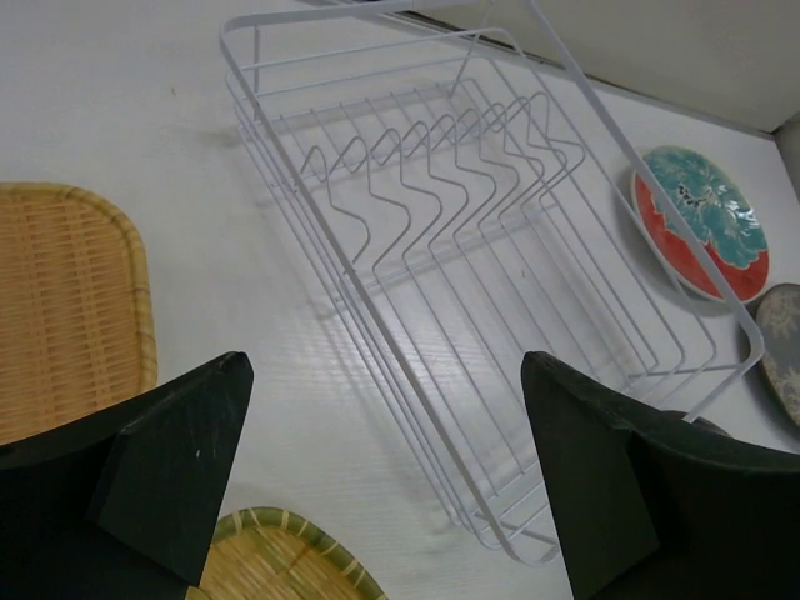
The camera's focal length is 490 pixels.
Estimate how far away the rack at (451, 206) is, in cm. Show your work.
Real size ≈ 30.8 cm
Opposite edges: (342, 323), (621, 132)
Size in pixels = √((621 - 342)² + (323 - 132)²) = 338 px
Depth = focal length × real size / size in pixels = 490 × 30.8 / 338 = 44.7 cm
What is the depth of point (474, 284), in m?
0.468
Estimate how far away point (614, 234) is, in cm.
56.4
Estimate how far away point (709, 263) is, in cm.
45.4
